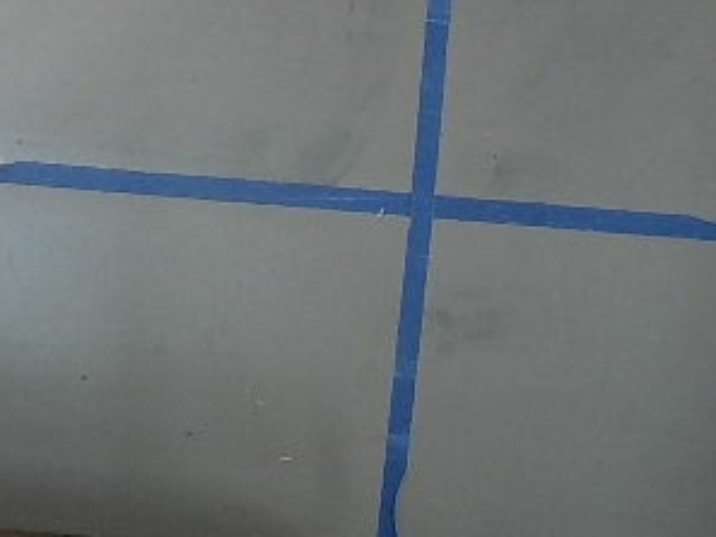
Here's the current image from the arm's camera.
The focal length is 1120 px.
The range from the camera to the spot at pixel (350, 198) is 467 millimetres.
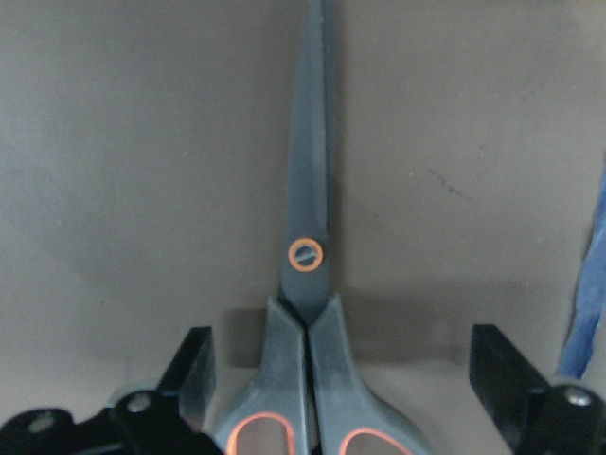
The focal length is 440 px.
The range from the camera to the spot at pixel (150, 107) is 135 millimetres.
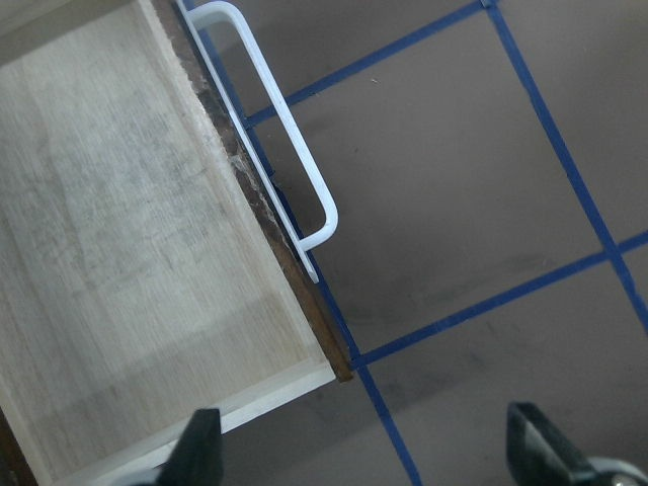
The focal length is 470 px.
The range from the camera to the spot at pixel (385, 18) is 410 millimetres.
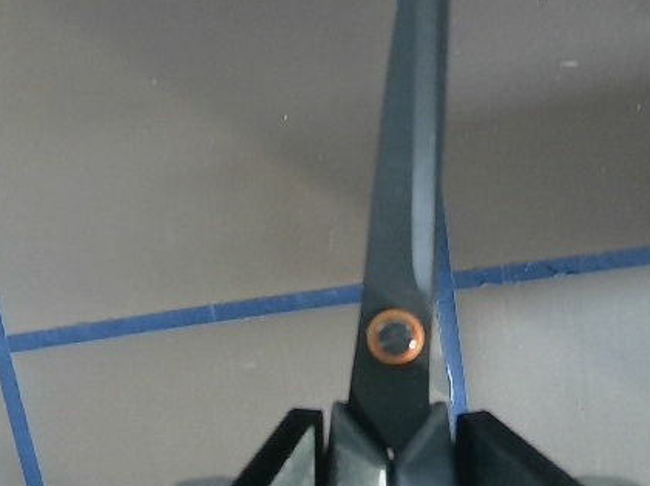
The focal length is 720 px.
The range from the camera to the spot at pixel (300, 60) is 340 millimetres.
